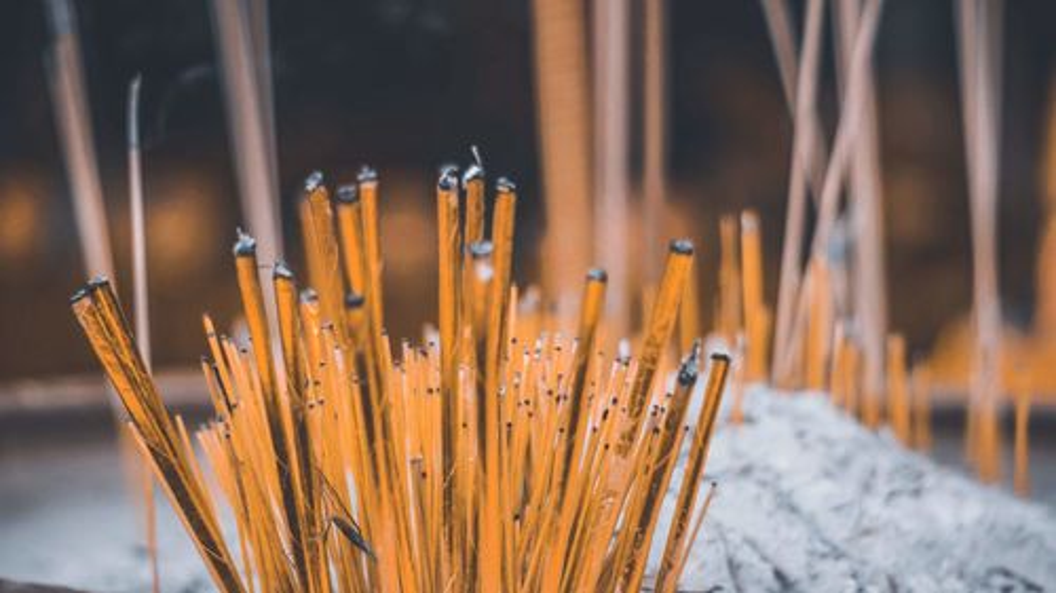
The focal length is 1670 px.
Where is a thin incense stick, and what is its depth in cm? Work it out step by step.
Pixel: (693, 473)
Endpoints: (662, 589), (723, 355)
Apparent span = √((723 − 662)² + (589 − 355)²) = 242 px
Physical span ≈ 6.5 cm
Depth = focal length × physical span ÷ apparent span = 1670 × 6.5 ÷ 242 = 44.9 cm
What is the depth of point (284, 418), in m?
0.439
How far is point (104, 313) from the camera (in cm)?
42.1
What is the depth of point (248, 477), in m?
0.458
